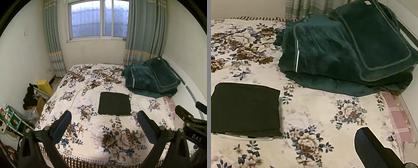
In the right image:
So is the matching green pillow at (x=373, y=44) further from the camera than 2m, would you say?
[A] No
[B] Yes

[A]

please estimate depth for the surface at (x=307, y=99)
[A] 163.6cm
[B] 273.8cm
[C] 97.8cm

[C]

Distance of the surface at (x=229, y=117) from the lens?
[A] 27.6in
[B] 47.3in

[A]

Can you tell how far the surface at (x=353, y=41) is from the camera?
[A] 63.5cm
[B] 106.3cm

[B]

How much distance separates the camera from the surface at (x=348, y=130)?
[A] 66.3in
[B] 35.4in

[B]

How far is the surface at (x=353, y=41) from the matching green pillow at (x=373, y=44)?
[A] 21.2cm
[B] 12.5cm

[B]

